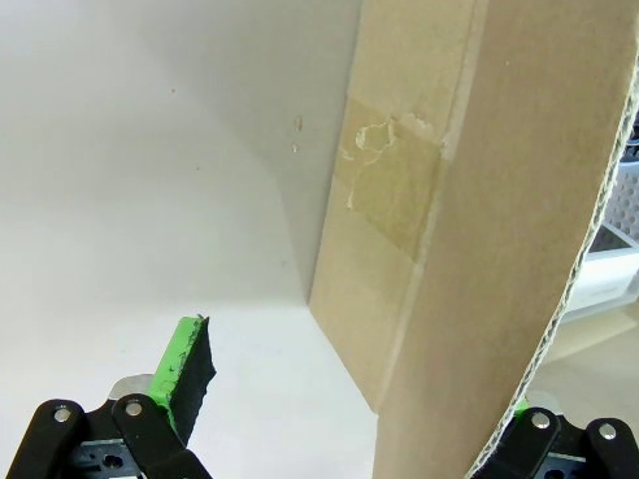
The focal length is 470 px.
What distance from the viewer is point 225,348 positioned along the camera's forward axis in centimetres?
31.6

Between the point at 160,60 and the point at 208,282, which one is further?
the point at 208,282

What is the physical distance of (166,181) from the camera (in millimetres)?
246

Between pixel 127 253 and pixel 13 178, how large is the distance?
0.259 ft

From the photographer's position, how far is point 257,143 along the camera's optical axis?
0.843 feet

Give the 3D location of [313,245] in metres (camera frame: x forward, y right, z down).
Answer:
(0.305, -0.004, 0.004)

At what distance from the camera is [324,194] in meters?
0.289

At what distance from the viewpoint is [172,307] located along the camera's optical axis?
0.283m

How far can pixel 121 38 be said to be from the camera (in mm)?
202

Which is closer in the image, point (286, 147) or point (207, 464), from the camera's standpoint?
point (286, 147)

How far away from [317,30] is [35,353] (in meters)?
0.262

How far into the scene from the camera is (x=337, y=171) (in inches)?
10.76

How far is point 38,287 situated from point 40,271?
0.011 metres

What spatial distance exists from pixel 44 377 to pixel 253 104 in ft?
0.735

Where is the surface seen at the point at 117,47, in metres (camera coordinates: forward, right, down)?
(0.203, -0.099, -0.094)

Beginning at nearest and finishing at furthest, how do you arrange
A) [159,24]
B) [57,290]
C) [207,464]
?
[159,24] < [57,290] < [207,464]

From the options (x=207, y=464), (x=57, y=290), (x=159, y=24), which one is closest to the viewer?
(x=159, y=24)

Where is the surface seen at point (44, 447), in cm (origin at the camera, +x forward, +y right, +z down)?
(8.0, -5.6, 4.4)

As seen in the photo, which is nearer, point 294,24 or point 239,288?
point 294,24

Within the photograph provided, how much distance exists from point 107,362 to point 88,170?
0.438 feet

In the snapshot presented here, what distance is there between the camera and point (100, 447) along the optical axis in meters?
0.088

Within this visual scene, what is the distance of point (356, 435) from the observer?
1.421ft

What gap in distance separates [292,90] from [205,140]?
0.055m
